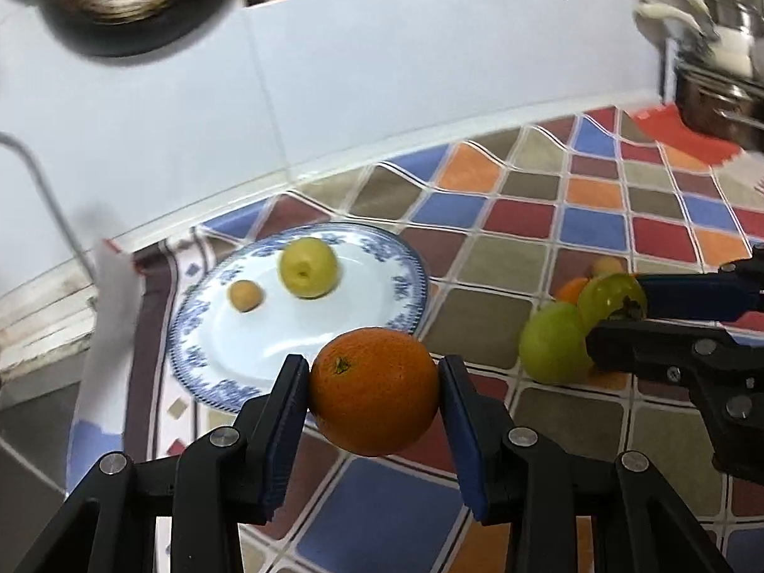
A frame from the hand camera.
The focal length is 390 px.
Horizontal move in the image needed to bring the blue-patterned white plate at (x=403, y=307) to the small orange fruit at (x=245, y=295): left.
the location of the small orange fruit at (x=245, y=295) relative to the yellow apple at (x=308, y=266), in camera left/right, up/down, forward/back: 5.8 centimetres to the left, 2.4 centimetres down and 1.6 centimetres forward
